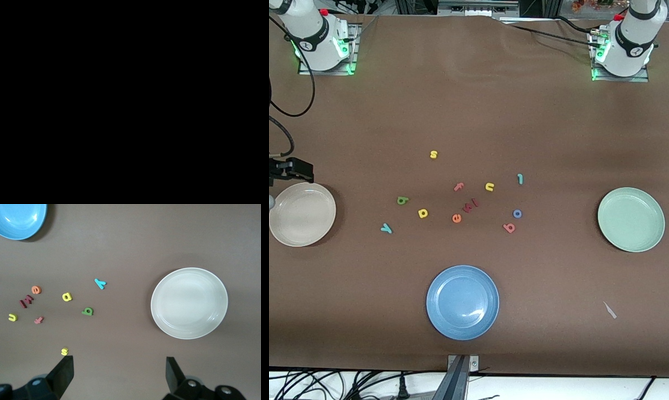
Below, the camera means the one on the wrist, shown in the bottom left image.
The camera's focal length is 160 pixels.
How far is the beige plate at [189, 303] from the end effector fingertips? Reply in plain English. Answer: The Euclidean distance from the gripper fingertips to the beige plate at [189, 303] is 12.8in.
